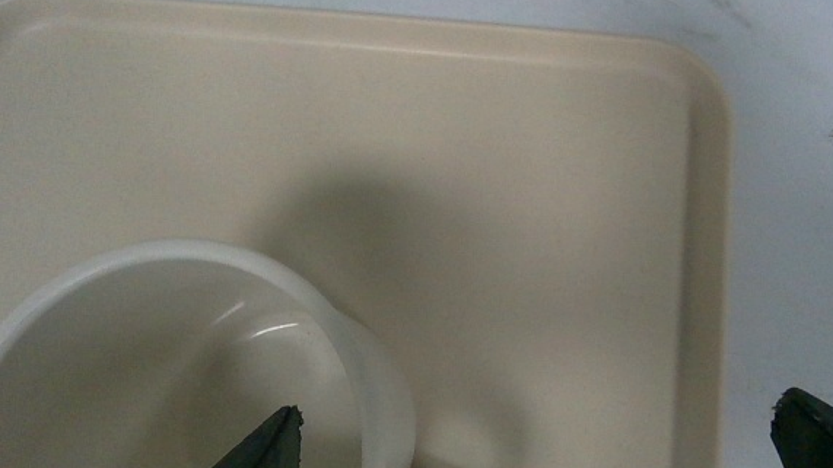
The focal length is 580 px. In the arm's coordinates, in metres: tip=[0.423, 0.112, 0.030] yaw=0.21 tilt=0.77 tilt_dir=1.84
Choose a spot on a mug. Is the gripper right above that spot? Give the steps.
Mug: pixel (161, 406)
Where the gripper would land: (505, 418)
Error right in the image ≈ -0.111 m
Error up in the image ≈ 0.001 m
Image right, in the arm's axes = (cos(yaw), sin(yaw)) = (cos(0.21), sin(0.21)) = (0.978, 0.208)
Image up, in the arm's axes = (-sin(yaw), cos(yaw)) = (-0.208, 0.978)
Move = error right · image right + error up · image up = -0.111 · (0.978, 0.208) + 0.001 · (-0.208, 0.978) = (-0.109, -0.022) m
Target = tip + move = (0.423, 0.112) + (-0.109, -0.022) = (0.314, 0.090) m
Length of the move = √((-0.109)² + (-0.022)²) = 0.111 m
Lined up (within 0.02 m)? 0.111 ≥ 0.02, so no
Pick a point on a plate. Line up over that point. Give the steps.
Plate: pixel (582, 216)
Where the gripper would land: (505, 418)
Error right in the image ≈ 0.029 m
Error up in the image ≈ 0.074 m
Image right, in the arm's axes = (cos(yaw), sin(yaw)) = (cos(0.21), sin(0.21)) = (0.978, 0.208)
Image up, in the arm's axes = (-sin(yaw), cos(yaw)) = (-0.208, 0.978)
Move = error right · image right + error up · image up = 0.029 · (0.978, 0.208) + 0.074 · (-0.208, 0.978) = (0.013, 0.078) m
Target = tip + move = (0.423, 0.112) + (0.013, 0.078) = (0.436, 0.190) m
Length of the move = √(0.013² + 0.078²) = 0.079 m
Already lined up (within 0.02 m)? 0.079 ≥ 0.02, so no
